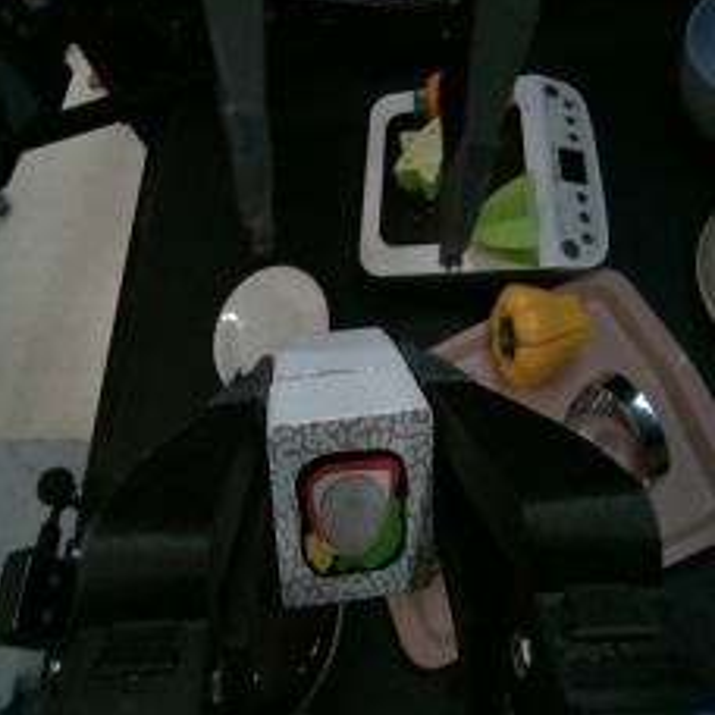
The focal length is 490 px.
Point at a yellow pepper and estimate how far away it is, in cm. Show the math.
Pixel: (537, 324)
Edges: (490, 337), (587, 337)
Apparent size = 587 - 490 = 97 px
Physical size: about 6.2 cm
Distance from the camera = focal length * physical size / apparent size = 490 * 6.2 / 97 = 31.3 cm
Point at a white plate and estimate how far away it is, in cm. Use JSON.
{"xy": [268, 318], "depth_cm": 43.2}
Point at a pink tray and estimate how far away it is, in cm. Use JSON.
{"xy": [660, 387], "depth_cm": 32.6}
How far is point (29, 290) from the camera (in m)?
1.46
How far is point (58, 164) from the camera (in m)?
1.71
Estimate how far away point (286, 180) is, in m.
0.50
